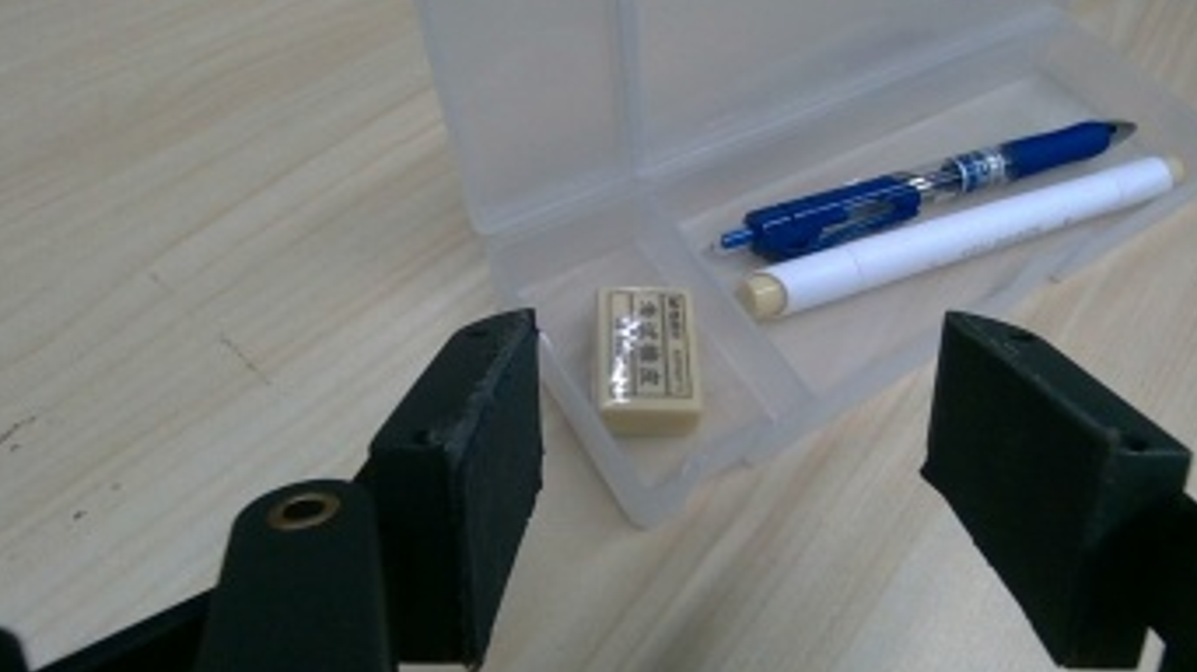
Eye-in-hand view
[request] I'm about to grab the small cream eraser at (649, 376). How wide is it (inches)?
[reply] Approx. 0.9in
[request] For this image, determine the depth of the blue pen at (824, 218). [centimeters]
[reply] Approx. 20.1cm
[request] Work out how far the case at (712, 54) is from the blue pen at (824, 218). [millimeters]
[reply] Approx. 52mm
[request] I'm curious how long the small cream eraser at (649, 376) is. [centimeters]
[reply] Approx. 3.4cm
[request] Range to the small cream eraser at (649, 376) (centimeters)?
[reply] Approx. 16.8cm
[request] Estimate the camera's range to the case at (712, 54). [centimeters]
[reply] Approx. 18.2cm
